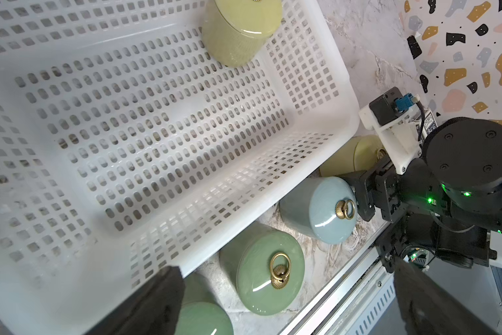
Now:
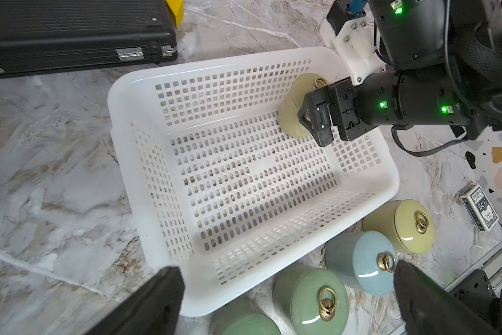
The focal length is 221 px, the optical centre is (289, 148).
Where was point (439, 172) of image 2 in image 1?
hidden
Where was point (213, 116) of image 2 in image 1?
[89, 35]
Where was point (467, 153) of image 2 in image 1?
[421, 76]
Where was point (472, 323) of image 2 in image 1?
on the gripper
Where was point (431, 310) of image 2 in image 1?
on the gripper
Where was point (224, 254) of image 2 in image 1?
[146, 232]
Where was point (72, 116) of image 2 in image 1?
out of view
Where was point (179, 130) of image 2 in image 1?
[29, 61]
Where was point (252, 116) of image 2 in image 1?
[161, 36]
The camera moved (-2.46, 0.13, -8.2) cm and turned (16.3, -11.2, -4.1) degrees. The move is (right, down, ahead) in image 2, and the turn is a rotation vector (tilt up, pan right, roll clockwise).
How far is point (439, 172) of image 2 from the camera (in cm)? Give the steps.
In image 1: hidden, so can't triangulate
Depth by eye ≈ 54.4 cm
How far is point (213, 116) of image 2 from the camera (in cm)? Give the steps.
In image 1: (89, 35)
Lens distortion: small, but non-square pixels can throw off triangulation
Depth by eye ≈ 37.3 cm
